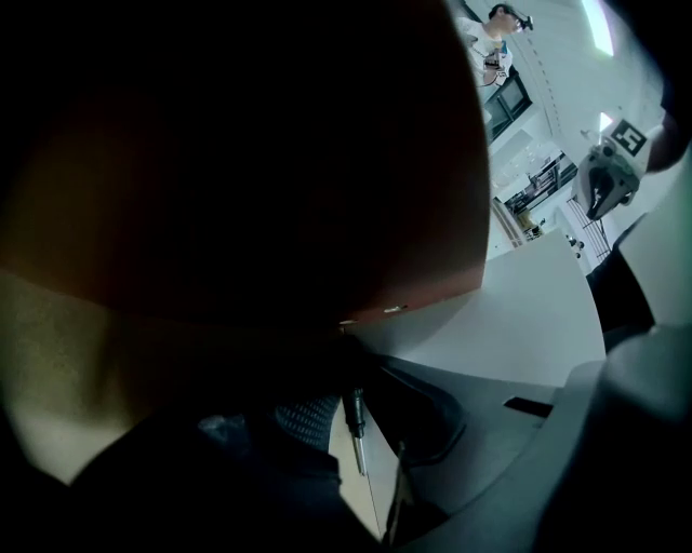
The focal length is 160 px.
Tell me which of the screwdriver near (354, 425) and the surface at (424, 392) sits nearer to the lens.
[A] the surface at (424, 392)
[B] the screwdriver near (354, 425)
A
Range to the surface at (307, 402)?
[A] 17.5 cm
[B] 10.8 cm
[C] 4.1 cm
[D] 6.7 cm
D
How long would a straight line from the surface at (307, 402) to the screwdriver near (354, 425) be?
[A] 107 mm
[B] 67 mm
B
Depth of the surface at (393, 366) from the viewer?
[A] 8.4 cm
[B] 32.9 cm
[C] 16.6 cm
A
